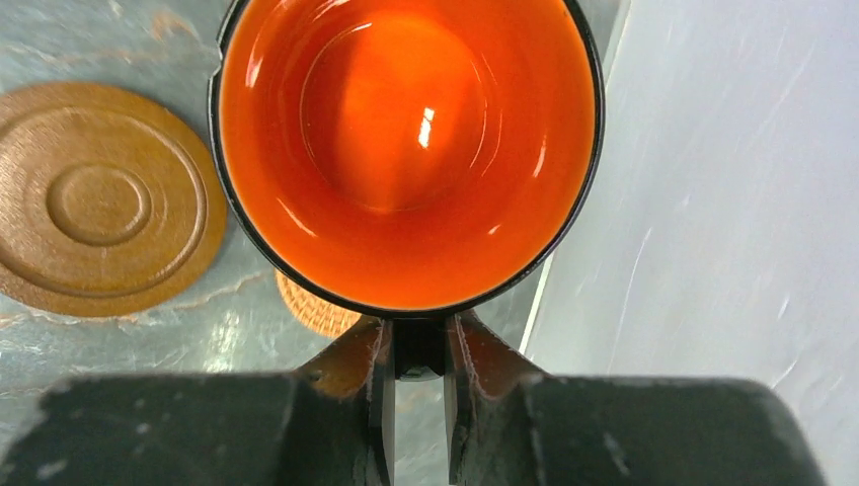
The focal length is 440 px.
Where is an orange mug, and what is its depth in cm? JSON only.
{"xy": [406, 110], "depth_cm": 13.5}
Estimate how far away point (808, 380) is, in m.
0.205
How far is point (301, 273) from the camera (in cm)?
9.3
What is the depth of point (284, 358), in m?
0.260
